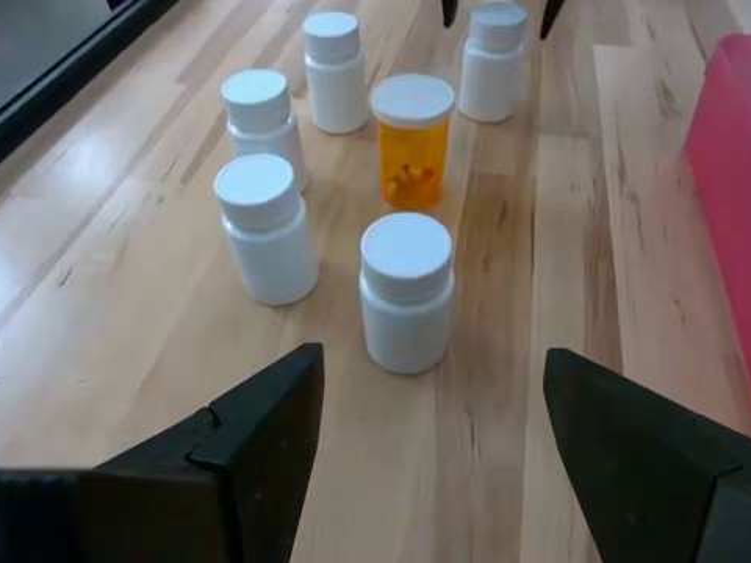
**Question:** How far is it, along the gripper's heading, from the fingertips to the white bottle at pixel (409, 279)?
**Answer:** 3 inches.

